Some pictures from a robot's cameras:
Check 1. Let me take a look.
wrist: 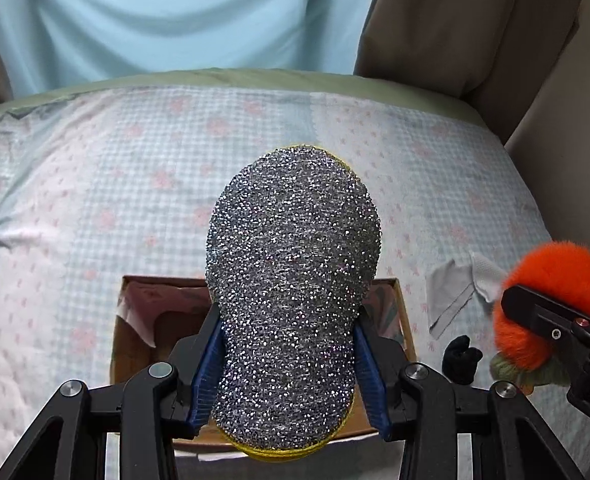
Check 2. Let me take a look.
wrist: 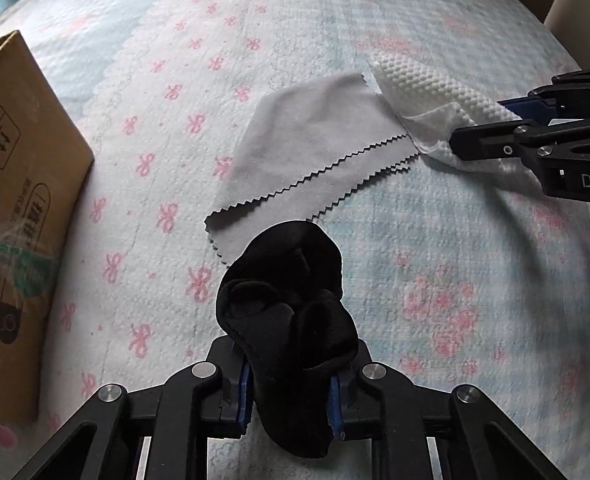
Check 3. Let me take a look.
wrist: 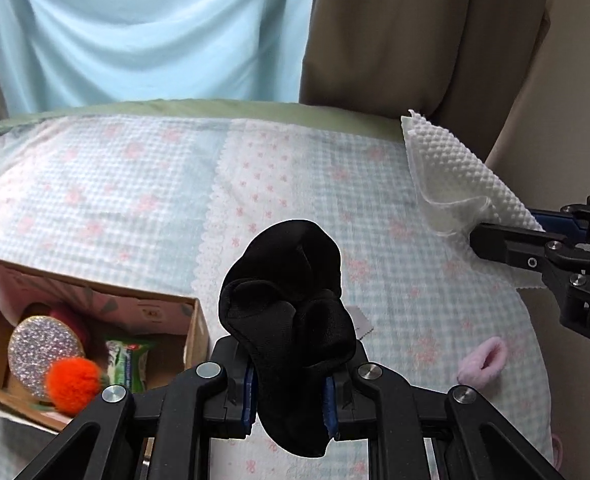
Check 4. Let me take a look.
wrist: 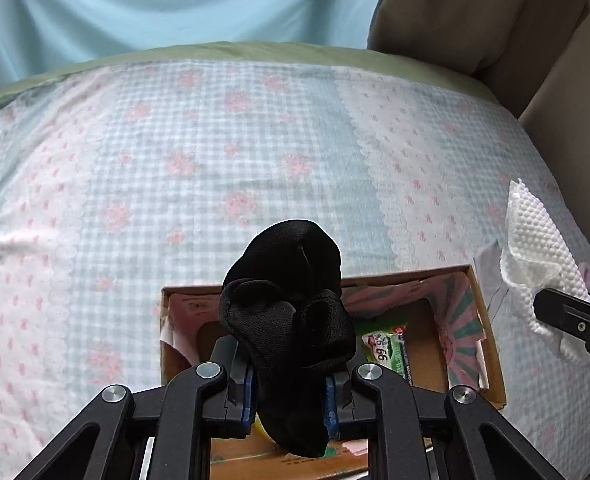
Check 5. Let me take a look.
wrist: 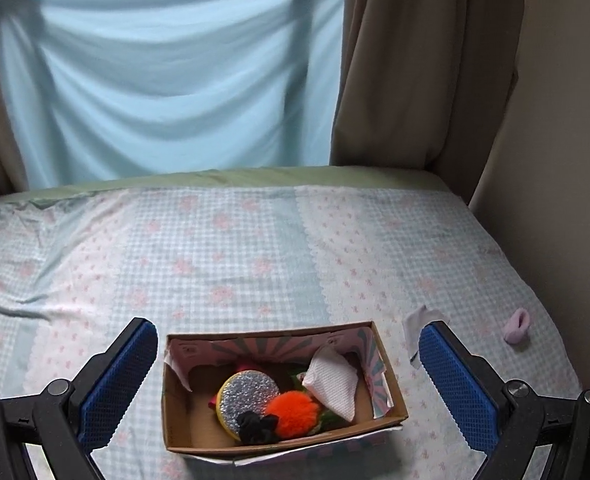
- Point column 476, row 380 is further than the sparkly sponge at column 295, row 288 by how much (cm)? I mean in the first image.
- 27.9 cm
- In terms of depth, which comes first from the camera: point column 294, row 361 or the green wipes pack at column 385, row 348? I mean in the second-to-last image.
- point column 294, row 361
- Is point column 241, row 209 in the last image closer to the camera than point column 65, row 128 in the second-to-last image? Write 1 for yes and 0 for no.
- 0
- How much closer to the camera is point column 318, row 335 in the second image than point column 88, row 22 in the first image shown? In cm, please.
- 52.2 cm
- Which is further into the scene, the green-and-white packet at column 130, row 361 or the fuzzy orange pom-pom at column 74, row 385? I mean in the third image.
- the green-and-white packet
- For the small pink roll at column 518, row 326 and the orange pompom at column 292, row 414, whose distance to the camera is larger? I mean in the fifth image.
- the small pink roll
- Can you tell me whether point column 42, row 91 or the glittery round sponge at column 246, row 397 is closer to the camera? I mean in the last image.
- the glittery round sponge at column 246, row 397
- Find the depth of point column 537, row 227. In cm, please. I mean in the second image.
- 13.8 cm
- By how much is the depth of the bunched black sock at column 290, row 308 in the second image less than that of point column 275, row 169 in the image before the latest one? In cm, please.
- 34.0 cm
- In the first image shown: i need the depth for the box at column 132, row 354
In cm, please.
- 29.1 cm
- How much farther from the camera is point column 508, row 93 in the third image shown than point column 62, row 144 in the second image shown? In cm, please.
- 46.2 cm
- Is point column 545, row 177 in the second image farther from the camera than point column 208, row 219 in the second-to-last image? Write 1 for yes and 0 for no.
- 0
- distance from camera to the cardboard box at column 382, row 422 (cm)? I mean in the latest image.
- 34.7 cm
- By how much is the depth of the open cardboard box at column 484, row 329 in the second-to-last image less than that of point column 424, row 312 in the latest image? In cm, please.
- 30.5 cm
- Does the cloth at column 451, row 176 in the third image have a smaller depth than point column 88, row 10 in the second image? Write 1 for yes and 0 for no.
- 1
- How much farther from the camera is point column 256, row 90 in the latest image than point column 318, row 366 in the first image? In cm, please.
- 85.6 cm
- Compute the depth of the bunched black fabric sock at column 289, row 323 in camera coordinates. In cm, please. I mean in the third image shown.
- 8.9 cm
